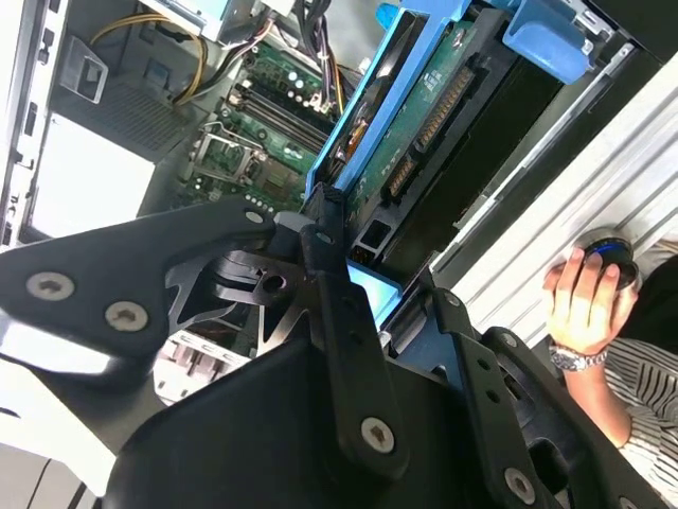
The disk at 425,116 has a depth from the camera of 116 mm.
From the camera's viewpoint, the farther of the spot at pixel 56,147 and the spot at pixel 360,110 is the spot at pixel 56,147.
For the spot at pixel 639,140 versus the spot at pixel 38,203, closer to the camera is the spot at pixel 38,203.
